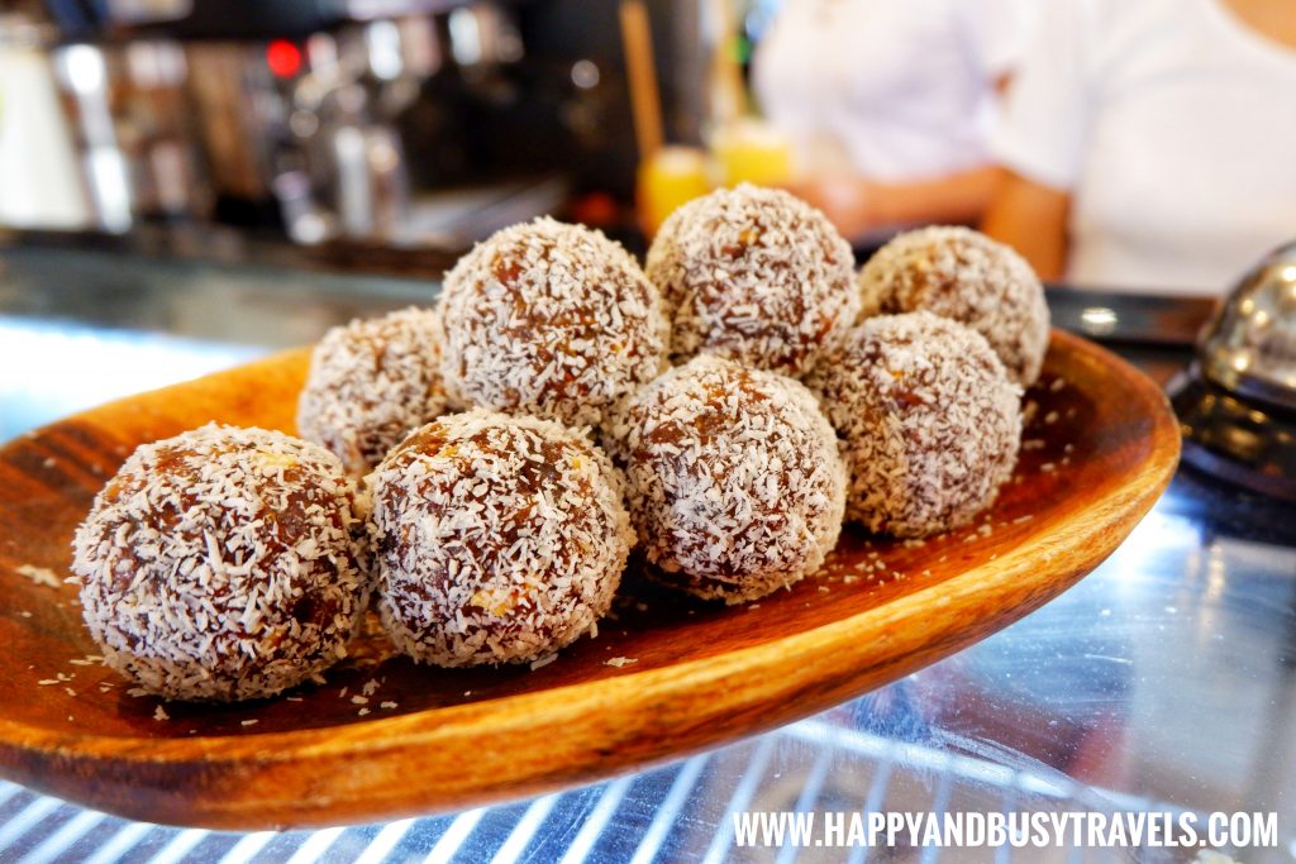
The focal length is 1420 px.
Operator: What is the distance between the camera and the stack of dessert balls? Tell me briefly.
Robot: The distance between the lens and the stack of dessert balls is 22.3 centimeters.
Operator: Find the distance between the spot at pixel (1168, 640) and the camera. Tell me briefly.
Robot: Looking through the camera, the spot at pixel (1168, 640) is about 23.4 centimeters away.
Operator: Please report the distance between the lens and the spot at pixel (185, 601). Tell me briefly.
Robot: The range from the camera to the spot at pixel (185, 601) is 21.2 centimeters.
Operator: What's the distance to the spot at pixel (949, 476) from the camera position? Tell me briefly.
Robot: Measured from the camera, the spot at pixel (949, 476) is 23.5 centimeters away.
